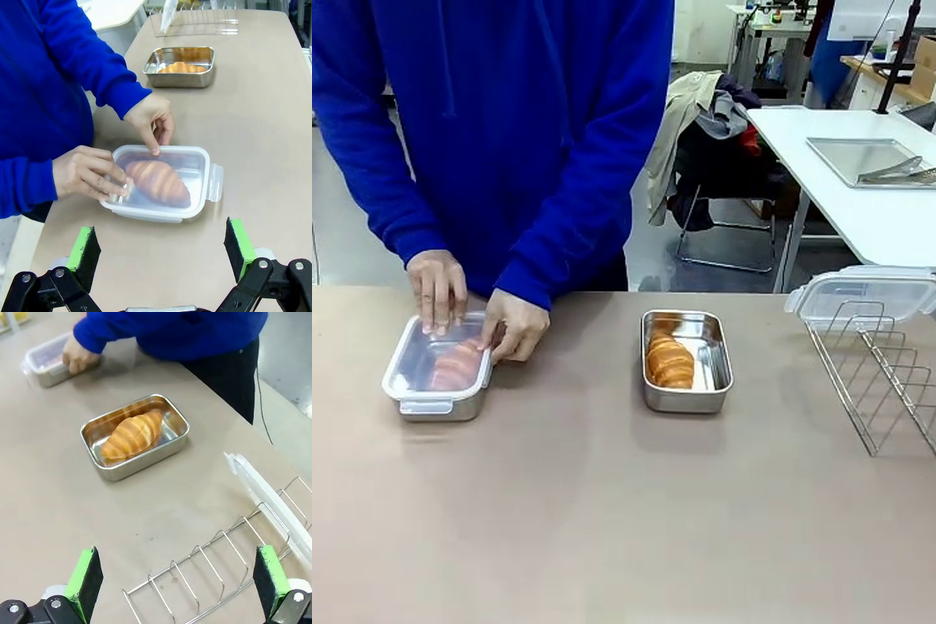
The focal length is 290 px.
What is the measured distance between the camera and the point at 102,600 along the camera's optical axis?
41.0 centimetres

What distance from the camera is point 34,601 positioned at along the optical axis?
409 millimetres

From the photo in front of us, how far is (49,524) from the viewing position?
0.486m

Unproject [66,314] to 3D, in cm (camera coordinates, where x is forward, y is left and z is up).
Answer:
(93.7, 33.3, 57.0)

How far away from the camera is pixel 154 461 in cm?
53.7

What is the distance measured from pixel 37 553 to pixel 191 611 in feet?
0.892

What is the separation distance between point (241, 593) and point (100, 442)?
1.265 feet

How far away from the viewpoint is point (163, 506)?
0.496 meters

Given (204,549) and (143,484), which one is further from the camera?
(143,484)

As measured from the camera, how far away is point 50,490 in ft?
1.725

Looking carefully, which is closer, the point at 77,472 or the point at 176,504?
the point at 176,504

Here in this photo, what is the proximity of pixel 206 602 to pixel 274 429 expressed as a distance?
1.521 metres

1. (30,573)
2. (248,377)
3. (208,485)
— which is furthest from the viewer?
(248,377)

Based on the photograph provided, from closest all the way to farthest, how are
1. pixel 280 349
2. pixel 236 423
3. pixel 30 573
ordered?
pixel 30 573 < pixel 236 423 < pixel 280 349

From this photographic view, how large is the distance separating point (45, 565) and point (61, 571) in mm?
31

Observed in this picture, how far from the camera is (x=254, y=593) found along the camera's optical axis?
0.400m

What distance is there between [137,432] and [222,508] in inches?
8.23

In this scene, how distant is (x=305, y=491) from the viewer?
493mm

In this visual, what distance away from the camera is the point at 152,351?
0.717 m

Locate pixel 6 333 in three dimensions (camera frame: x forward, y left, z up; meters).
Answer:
(2.349, 1.462, 1.299)

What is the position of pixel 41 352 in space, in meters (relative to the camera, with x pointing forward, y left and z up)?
(0.711, 0.313, 0.314)

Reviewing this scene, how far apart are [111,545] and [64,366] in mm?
455

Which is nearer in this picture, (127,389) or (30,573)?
(30,573)
